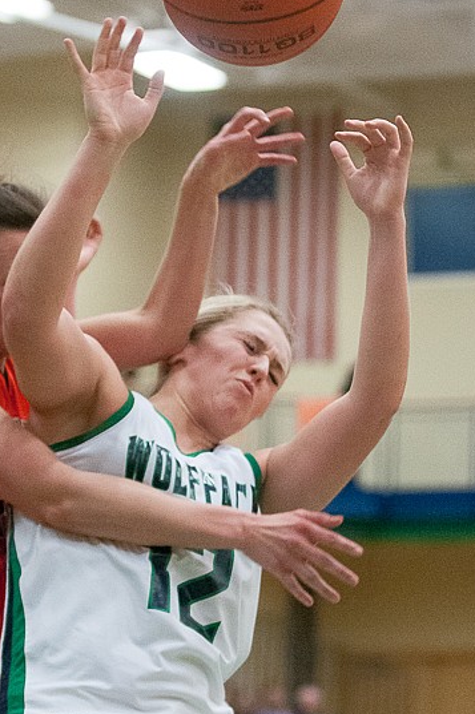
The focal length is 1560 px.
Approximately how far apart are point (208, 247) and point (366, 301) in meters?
0.53

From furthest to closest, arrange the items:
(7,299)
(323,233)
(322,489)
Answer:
(323,233), (322,489), (7,299)

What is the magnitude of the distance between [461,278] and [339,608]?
14.5 ft

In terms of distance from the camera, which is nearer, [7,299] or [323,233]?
[7,299]

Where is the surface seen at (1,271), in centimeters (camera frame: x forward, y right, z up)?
(301, -45, 16)

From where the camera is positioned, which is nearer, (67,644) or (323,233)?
(67,644)

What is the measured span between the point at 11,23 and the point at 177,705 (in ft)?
47.7

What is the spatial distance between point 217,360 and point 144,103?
0.64 m

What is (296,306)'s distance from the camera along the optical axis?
19187mm

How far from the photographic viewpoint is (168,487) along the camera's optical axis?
300cm

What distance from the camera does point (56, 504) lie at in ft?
9.36

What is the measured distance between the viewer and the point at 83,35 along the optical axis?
1562 centimetres

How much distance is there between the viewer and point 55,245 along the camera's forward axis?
8.86ft

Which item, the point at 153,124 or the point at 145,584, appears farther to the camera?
the point at 153,124

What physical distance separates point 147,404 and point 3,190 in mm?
509

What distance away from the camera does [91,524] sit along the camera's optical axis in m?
2.86

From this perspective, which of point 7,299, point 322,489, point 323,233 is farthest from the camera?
point 323,233

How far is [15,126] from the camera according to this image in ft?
59.3

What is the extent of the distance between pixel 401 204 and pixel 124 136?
63 cm

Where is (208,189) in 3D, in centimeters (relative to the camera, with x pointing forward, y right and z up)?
(354, -7, 38)

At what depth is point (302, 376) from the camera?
64.2ft

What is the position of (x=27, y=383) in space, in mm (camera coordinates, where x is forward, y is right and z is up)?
(2779, -375, -47)

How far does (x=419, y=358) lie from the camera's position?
64.0 ft
